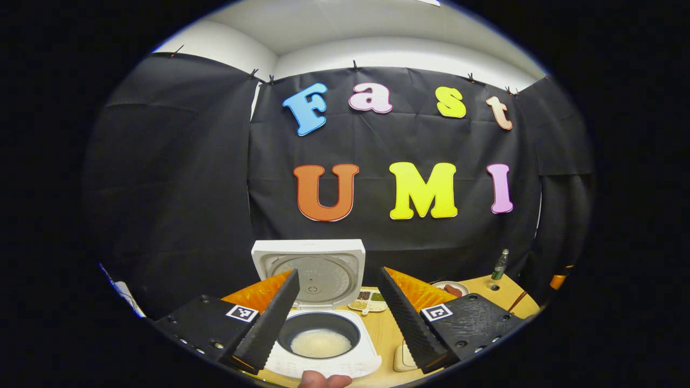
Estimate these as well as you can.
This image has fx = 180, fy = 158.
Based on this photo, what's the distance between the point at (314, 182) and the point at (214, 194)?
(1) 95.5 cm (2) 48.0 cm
(2) 48.0 cm
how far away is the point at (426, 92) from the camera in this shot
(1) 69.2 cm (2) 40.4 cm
(1) 69.2 cm
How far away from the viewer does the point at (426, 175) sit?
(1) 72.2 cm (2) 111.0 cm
(1) 72.2 cm
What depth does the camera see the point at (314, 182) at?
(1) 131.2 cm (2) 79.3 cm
(2) 79.3 cm
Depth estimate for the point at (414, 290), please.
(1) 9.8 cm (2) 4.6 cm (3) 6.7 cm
(1) 9.8 cm
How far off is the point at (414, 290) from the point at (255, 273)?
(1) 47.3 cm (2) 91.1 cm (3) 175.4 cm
(2) 91.1 cm
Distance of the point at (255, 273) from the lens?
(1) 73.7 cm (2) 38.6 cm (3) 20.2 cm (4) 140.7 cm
(1) 73.7 cm
